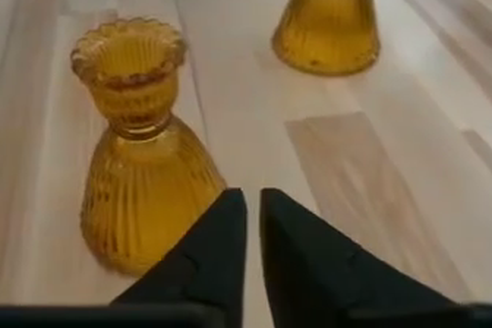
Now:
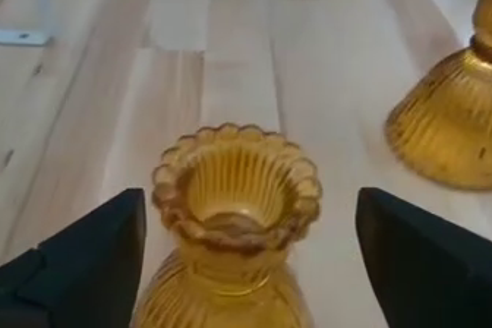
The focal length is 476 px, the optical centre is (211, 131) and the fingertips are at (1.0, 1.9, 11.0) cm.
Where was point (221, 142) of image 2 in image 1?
[118, 34]
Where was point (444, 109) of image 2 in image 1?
[310, 16]
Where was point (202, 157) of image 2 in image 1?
[107, 45]
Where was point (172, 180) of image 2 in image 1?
[85, 57]
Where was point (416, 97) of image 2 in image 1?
[290, 12]
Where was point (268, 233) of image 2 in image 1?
[153, 72]
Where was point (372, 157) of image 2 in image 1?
[263, 65]
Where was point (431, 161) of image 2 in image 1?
[307, 59]
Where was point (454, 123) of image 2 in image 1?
[319, 24]
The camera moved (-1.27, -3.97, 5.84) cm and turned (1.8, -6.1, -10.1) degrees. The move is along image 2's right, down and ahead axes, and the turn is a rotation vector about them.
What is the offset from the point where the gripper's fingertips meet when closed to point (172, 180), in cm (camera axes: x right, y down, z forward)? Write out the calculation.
Same point in image 1: (85, 57)
Lens distortion: small
Corrected for the turn = (85, 57) rotated by (-1.8, 6.1, 10.1) degrees = (151, 58)
Shift in y = 58 - 180 = -122 px
Pixels from centre = 58 - 131 = -73 px
Depth = (focal length · move down - pixels from centre · move ahead) / shift = (476 · (-3.97) - (-73) · 5.84) / (-122) = (-1889.72 - (-426.32)) / (-122) = -1463.4 / (-122) = 12.0 cm
Right of the camera = (x - centre x) · depth / focal length = (172 - 211) · 12.0 / 476 = -1.0 cm
Down from the camera = (y - centre y) · depth / focal length = (180 - 131) · 12.0 / 476 = 1.2 cm
From the fingertips = (right, down, depth) - fingertips = (-1.0, 1.2, 12.0) - (1.0, 1.9, 11.0) = (-2.0, -0.7, 1.0) cm
Would closing now pinch that exact spot? maybe
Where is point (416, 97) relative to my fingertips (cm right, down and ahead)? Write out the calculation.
Same point in image 1: (290, 12)
Lens distortion: small
Corrected for the turn = (290, 12) rotated by (-1.8, 6.1, 10.1) degrees = (361, 45)
Shift in x = 361 - 416 = -55 px
Pixels from centre = 361 - 211 = 150 px
Depth = (focal length · move right - pixels from centre · move ahead) / shift = (476 · (-1.27) - 150 · 5.84) / (-55) = (-604.52 - 876) / (-55) = -1480.52 / (-55) = 26.9 cm
Right of the camera = (x - centre x) · depth / focal length = (416 - 211) · 26.9 / 476 = 11.6 cm
Down from the camera = (y - centre y) · depth / focal length = (97 - 131) · 26.9 / 476 = -1.9 cm
From the fingertips = (right, down, depth) - fingertips = (11.6, -1.9, 26.9) - (1.0, 1.9, 11.0) = (10.6, -3.8, 15.9) cm
Would closing now pinch that exact spot? no
